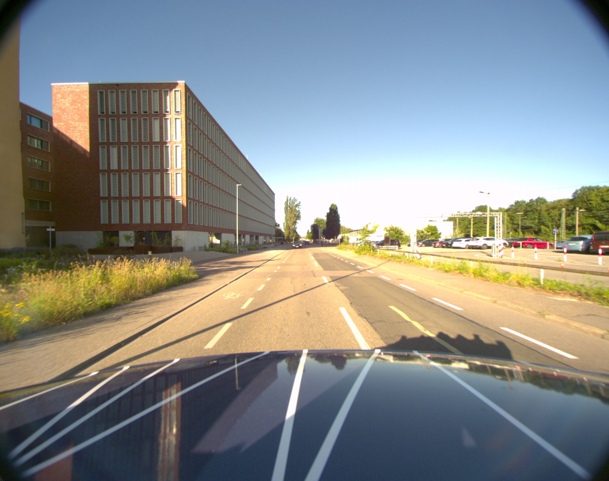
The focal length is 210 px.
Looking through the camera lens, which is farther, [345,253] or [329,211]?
[329,211]

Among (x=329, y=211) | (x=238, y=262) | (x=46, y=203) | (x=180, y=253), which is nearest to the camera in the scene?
(x=238, y=262)

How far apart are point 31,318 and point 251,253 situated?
81.1ft

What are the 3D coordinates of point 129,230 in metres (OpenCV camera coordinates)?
(-22.04, -1.56, 26.74)

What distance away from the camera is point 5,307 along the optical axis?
14.2 feet

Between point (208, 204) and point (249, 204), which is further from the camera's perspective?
point (249, 204)

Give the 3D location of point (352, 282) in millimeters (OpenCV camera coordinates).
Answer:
(1900, 1630, 8724)

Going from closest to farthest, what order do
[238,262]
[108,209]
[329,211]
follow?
[238,262], [108,209], [329,211]

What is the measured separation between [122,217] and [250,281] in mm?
26953

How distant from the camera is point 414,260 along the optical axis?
49.8 ft

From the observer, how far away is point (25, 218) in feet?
64.5

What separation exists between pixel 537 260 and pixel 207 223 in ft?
115

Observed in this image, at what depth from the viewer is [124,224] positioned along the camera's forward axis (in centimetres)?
2682

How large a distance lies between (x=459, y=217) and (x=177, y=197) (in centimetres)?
2974

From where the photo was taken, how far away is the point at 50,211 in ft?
106

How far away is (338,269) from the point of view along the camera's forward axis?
1253cm

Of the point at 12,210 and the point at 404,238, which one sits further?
the point at 404,238

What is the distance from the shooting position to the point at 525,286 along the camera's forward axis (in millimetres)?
6750

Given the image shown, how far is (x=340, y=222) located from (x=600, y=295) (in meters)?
71.3

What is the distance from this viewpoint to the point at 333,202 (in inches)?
2960

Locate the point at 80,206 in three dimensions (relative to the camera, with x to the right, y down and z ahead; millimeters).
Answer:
(-28383, -4611, 26897)

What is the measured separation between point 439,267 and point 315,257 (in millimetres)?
12192

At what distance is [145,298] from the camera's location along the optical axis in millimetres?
6394
